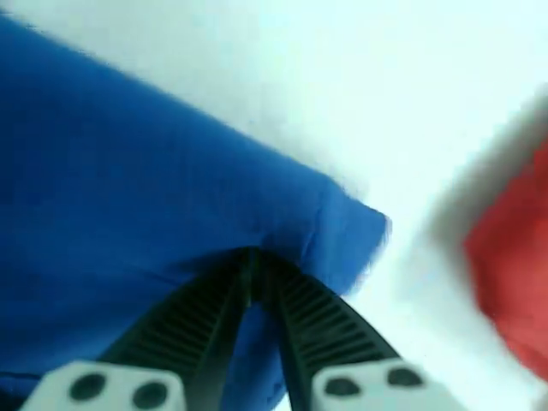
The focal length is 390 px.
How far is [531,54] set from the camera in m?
0.11

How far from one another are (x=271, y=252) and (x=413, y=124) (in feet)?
0.19

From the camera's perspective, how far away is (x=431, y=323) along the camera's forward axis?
5.15 inches

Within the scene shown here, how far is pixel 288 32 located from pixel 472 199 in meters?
0.07

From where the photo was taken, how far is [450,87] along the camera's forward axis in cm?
11.2

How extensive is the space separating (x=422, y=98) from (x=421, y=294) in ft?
0.21

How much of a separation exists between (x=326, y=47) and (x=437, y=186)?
53 mm

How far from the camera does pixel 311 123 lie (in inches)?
4.43

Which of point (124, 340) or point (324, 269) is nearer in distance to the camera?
point (124, 340)

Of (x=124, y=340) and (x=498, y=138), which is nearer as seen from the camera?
(x=124, y=340)

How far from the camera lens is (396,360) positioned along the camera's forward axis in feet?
0.27

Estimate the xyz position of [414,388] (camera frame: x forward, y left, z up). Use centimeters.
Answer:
(7.3, -2.5, -3.4)

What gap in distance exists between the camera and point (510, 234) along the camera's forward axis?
0.10 metres

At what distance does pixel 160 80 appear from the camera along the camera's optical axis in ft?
0.35

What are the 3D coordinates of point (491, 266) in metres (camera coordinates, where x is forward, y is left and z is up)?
(0.102, -0.055, -0.016)

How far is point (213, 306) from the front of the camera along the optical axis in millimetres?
101

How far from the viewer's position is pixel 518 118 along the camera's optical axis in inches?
4.52

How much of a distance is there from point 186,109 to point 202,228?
35mm

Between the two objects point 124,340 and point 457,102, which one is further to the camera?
point 457,102

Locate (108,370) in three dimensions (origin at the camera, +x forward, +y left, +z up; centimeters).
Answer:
(7.5, 3.4, -3.2)

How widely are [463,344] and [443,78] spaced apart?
0.291 feet
